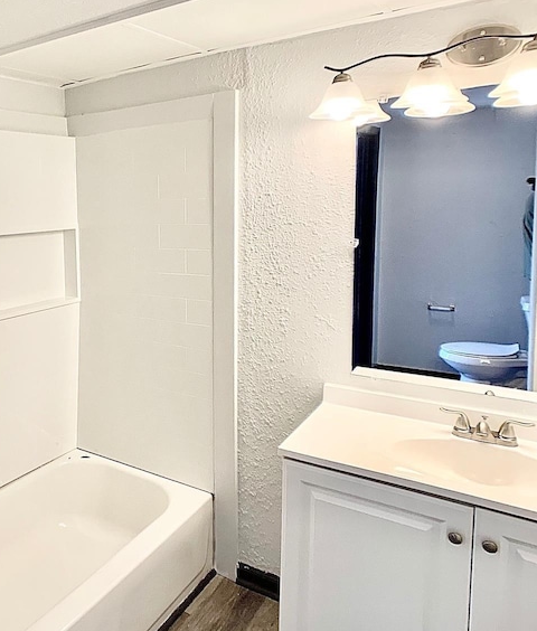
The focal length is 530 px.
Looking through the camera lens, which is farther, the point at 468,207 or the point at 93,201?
the point at 93,201

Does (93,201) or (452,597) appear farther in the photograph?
(93,201)

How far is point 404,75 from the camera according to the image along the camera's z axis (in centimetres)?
171

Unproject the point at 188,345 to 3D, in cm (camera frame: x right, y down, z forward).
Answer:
(-35, 12, 229)

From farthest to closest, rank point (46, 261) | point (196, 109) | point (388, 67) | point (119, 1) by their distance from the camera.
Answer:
point (46, 261)
point (196, 109)
point (388, 67)
point (119, 1)

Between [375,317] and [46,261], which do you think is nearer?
[375,317]

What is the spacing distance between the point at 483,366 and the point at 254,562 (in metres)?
1.26

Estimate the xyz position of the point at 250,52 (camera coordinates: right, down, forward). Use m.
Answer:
(-0.07, -1.00, 1.94)

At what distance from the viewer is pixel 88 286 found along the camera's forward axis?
255cm

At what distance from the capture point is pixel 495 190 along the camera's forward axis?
5.56 ft

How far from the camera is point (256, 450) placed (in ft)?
7.31

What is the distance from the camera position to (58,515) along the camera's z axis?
8.25 feet

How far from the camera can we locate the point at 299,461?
1645 mm

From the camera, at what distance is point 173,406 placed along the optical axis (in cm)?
237

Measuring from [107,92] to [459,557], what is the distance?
224 cm

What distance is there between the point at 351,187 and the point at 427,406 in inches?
31.5

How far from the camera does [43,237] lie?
8.09 ft

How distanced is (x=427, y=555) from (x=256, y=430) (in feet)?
2.85

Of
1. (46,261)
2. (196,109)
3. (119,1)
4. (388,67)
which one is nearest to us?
(119,1)

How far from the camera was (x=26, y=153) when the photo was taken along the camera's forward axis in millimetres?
2236

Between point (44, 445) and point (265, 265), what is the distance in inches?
55.4

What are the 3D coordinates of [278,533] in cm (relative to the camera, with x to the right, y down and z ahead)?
(4, 88, 224)

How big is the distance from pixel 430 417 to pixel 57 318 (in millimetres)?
1709
